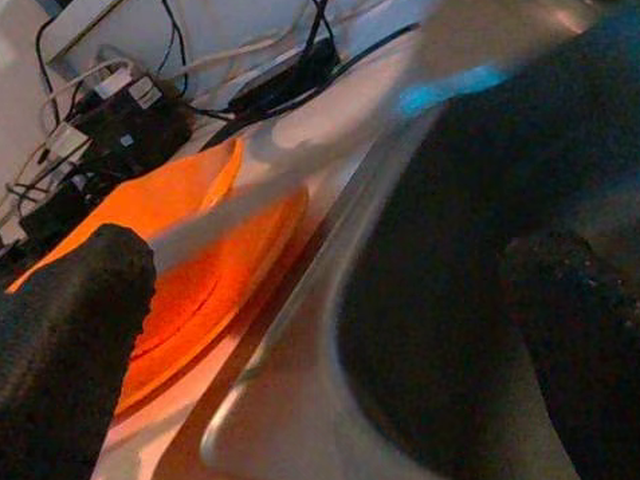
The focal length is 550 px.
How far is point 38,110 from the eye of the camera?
807mm

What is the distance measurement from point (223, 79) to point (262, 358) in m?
0.517

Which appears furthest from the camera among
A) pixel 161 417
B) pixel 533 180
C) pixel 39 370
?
pixel 533 180

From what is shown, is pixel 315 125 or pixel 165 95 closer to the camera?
pixel 315 125

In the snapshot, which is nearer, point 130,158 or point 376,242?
point 376,242

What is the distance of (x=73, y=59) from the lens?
2.655 feet

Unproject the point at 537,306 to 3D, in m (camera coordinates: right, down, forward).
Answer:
(0.036, 0.011, 0.091)

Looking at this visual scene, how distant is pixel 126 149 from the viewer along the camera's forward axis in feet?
2.243

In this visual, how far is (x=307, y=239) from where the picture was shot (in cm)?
31.0

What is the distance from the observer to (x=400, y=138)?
1.164 ft

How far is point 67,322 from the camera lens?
67 mm

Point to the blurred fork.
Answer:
[401, 97]

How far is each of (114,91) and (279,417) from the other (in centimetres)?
59.9

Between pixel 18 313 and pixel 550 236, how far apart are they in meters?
0.082

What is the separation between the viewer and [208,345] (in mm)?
279

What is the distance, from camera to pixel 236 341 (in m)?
0.269

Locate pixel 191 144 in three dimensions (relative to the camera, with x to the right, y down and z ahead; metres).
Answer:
(-0.173, -0.129, 0.703)

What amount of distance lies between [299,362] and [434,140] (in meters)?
0.188
